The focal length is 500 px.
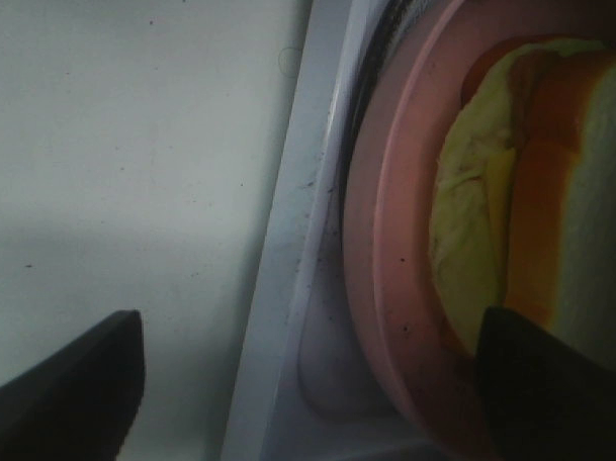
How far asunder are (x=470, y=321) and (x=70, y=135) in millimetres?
165

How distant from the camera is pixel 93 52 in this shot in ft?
0.593

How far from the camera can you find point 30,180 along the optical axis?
0.177 meters

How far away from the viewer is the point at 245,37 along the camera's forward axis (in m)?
0.209

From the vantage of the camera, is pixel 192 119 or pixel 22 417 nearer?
pixel 22 417

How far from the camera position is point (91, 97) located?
0.600ft

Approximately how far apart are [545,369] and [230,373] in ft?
0.544

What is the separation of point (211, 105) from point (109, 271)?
77mm

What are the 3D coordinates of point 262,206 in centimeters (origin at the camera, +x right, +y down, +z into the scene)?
(-2.0, -1.1, 22.6)

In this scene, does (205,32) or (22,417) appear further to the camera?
(205,32)

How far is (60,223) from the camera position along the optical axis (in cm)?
18.5

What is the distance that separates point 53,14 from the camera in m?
0.172

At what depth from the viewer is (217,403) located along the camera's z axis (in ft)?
0.762

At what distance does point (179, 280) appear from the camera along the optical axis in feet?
0.697

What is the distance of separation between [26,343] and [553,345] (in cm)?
17.3

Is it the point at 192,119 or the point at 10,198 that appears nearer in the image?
the point at 10,198

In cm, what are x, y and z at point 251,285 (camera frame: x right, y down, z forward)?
(-2.6, 2.5, 23.0)
